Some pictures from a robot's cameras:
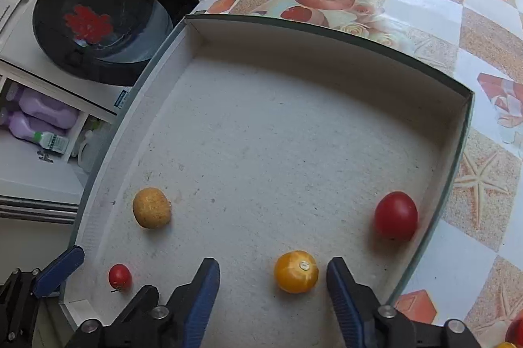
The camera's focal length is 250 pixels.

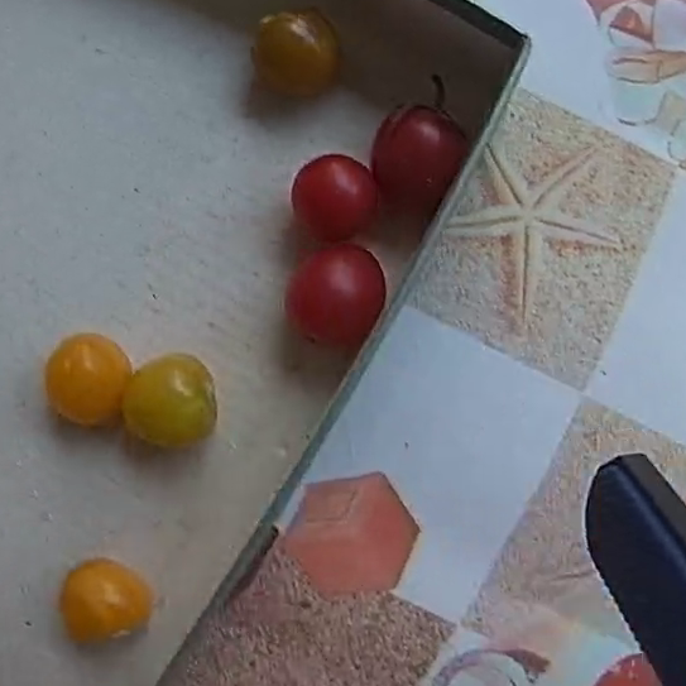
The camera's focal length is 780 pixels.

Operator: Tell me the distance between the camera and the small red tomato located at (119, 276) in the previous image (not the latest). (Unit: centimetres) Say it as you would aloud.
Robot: sixteen centimetres
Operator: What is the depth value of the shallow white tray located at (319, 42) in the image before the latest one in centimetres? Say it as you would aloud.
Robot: thirteen centimetres
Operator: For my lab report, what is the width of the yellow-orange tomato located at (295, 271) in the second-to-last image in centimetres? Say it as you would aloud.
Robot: two centimetres
